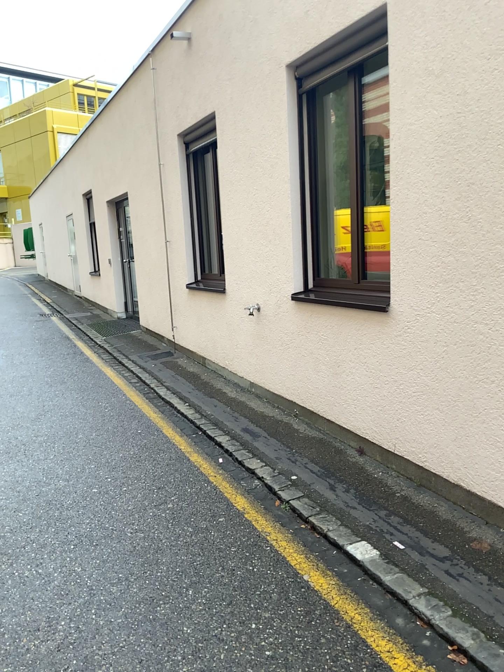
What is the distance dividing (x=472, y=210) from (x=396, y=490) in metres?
1.63

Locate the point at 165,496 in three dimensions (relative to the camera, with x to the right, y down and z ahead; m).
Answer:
(-0.52, 1.02, 3.40)

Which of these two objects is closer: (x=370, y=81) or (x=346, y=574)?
(x=346, y=574)

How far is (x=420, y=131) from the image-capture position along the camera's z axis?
118 inches

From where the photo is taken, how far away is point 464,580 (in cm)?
244

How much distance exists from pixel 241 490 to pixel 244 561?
774 mm

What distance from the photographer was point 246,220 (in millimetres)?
4973

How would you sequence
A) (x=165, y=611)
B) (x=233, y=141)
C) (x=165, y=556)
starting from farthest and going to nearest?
(x=233, y=141)
(x=165, y=556)
(x=165, y=611)

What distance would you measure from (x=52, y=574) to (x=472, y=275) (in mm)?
2474

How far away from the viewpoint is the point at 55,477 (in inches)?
144

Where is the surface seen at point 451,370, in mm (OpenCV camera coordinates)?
(1074, 222, 2986)

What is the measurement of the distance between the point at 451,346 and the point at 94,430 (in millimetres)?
2900

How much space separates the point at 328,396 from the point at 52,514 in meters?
2.04

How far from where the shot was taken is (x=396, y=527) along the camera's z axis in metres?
2.89

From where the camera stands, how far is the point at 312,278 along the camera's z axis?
171 inches

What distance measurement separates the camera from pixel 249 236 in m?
4.98

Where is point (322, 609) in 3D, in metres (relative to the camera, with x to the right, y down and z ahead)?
(0.30, 1.18, 2.35)

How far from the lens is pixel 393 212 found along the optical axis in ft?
10.6

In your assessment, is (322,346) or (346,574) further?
(322,346)

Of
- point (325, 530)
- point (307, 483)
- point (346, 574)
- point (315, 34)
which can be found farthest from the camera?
point (315, 34)

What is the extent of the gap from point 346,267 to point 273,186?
39.8 inches

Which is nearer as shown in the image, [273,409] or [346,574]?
[346,574]

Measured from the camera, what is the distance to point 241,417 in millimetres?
4672
